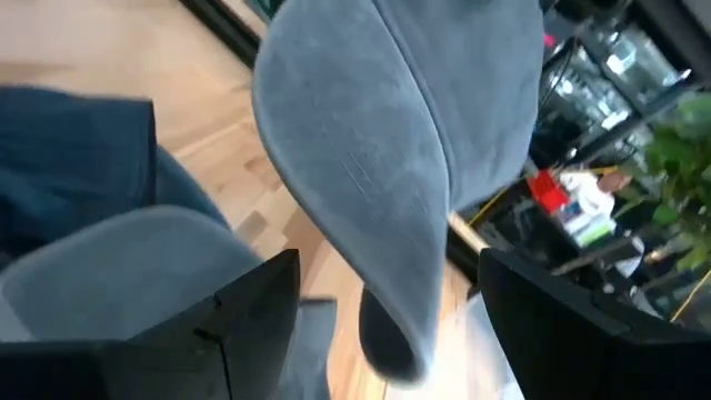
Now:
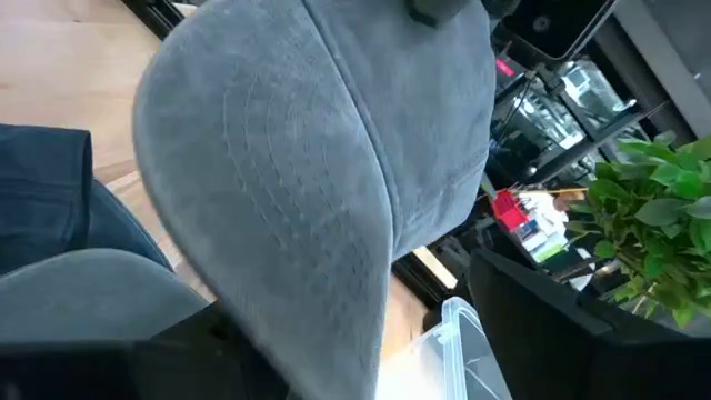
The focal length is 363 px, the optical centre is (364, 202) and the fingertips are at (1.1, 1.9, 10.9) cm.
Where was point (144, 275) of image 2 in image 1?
[209, 234]
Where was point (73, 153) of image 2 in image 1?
[140, 121]
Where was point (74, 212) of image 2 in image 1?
[143, 173]
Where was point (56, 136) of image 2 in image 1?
[125, 106]
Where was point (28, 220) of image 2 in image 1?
[104, 179]
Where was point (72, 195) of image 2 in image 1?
[141, 157]
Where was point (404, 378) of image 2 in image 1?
[451, 349]
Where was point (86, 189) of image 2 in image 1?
[152, 153]
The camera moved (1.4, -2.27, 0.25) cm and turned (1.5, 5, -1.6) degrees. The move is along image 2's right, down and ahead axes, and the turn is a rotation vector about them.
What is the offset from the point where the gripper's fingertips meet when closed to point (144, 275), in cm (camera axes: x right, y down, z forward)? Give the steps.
Same point in image 1: (209, 234)
Lens distortion: small
With the camera's turn undone = (209, 234) rotated by (-1.5, -5, 1.6) degrees = (169, 240)
Parallax in y = 240 - 275 = -35 px
Pixels from centre = 240 - 202 = 38 px
Depth = (focal length * move down - pixels from centre * move ahead) / parallax = (363 * (-2.27) - 38 * 0.25) / (-35) = (-824.01 - 9.5) / (-35) = -833.51 / (-35) = 23.8 cm
Right of the camera ≈ -14.6 cm
Down from the camera ≈ 4.8 cm
Offset = (right, down, depth) - fingertips = (-14.6, 4.8, 23.8) - (1.1, 1.9, 10.9) = (-15.7, 2.9, 12.9) cm
Would the fingertips close on that exact spot? no
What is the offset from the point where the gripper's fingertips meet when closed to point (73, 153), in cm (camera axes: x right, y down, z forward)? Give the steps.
Same point in image 1: (140, 121)
Lens distortion: small
With the camera's turn undone = (140, 121) rotated by (-1.5, -5, 1.6) degrees = (98, 119)
Parallax in y = 119 - 153 = -34 px
Pixels from centre = 119 - 202 = -83 px
Depth = (focal length * move down - pixels from centre * move ahead) / parallax = (363 * (-2.27) - (-83) * 0.25) / (-34) = (-824.01 - (-20.75)) / (-34) = -803.26 / (-34) = 23.6 cm
Right of the camera ≈ -19.2 cm
Down from the camera ≈ -3.2 cm
Offset = (right, down, depth) - fingertips = (-19.2, -3.2, 23.6) - (1.1, 1.9, 10.9) = (-20.3, -5.1, 12.7) cm
Would the fingertips close on that exact spot? no
